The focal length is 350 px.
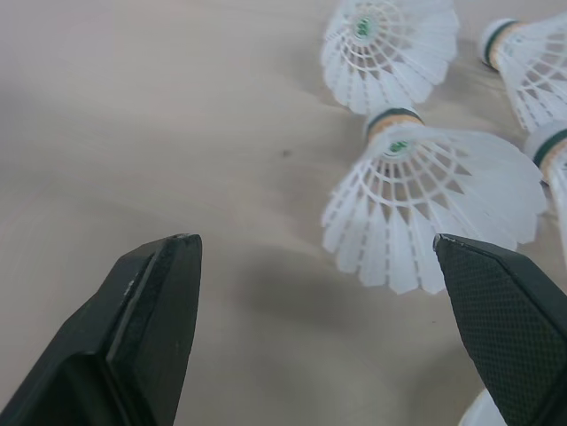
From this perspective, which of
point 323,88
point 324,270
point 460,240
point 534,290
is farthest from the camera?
point 323,88

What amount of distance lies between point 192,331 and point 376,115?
0.123m

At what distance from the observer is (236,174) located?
13.6 cm

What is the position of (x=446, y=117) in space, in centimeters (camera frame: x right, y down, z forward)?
(7.9, -4.7, 16.9)

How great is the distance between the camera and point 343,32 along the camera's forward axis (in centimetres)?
18.5

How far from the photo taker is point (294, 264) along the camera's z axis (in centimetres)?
11.9

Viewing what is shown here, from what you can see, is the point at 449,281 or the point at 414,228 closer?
the point at 449,281

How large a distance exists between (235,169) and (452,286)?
8.7cm

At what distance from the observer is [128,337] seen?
2.27 inches

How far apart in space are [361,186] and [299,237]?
35 millimetres

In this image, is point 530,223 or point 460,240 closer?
point 460,240

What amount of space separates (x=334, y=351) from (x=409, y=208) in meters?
0.064

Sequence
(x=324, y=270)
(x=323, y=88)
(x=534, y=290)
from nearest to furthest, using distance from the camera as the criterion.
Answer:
1. (x=534, y=290)
2. (x=324, y=270)
3. (x=323, y=88)

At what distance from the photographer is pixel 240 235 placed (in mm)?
120

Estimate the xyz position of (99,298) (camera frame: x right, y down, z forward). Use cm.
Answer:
(-3.3, 1.5, 6.2)

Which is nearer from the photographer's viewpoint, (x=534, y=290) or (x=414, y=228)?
(x=534, y=290)

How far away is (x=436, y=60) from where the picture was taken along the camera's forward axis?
0.572 ft

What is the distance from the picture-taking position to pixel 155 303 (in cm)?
6.4

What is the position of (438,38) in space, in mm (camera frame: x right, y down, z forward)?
(78, -88, 174)

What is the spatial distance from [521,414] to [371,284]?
56mm

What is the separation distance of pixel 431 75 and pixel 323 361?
150mm

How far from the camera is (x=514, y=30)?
0.608 ft

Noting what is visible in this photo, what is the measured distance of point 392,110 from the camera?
157mm
